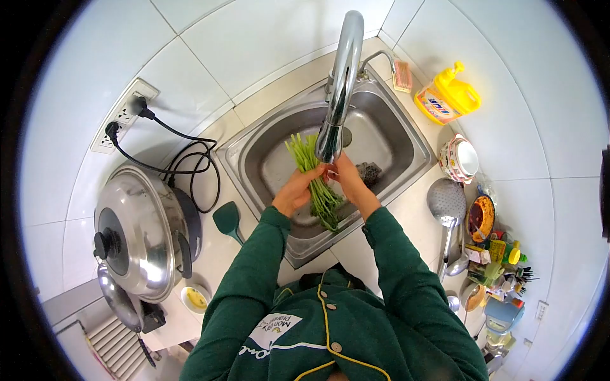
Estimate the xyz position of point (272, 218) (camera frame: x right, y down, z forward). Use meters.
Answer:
(-0.091, 0.046, 0.369)

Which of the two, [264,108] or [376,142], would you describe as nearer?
[264,108]

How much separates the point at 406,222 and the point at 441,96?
39.8 centimetres

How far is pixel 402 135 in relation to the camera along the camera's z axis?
58.7 cm

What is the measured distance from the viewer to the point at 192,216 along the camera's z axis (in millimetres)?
490

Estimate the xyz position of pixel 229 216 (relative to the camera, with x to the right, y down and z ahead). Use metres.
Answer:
(-0.254, 0.061, 0.508)

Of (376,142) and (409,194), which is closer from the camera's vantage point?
(409,194)

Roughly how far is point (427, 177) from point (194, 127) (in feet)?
2.408

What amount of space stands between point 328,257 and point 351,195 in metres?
0.236

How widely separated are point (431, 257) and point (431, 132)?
1.412 feet

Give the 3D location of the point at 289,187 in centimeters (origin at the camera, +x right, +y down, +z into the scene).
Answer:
(-6.3, -1.4, 40.0)

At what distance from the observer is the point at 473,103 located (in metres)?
0.358

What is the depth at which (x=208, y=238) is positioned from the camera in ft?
1.847

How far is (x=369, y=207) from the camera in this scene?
37.3 centimetres

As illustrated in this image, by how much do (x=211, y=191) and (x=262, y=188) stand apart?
0.662 feet

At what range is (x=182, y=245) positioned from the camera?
30.4 cm

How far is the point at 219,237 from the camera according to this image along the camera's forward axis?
614 mm

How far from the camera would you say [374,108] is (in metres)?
0.609

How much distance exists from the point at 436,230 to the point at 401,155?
288 millimetres

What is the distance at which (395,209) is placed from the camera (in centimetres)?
56.3
